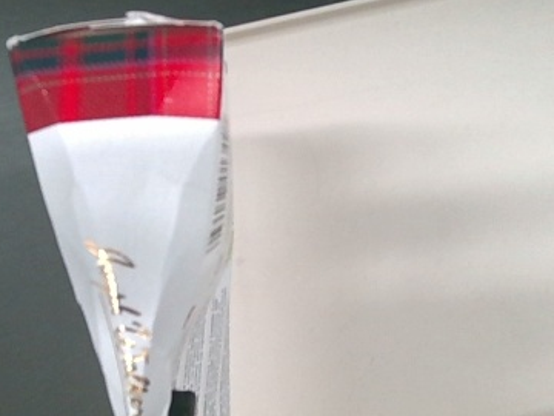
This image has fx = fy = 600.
Let me know the depth of the spot at column 271, row 335. Measure in inches. Leave out the unit. Answer: 13.8
Give me the range from the camera to the cream-white tray at column 459, row 204. Measure in inches. Leave out the unit. Answer: 14.0
Depth to the spot at column 79, row 281, please. Measure in inches. Leave out the unit. Answer: 4.2
Please tell me the depth of the spot at column 439, row 20 as seen from the camera. Measure in inches. Leave out the unit. Answer: 13.5
What's the camera depth reading for the spot at column 250, row 147? Measure in inches. Leave out the unit. Answer: 13.3
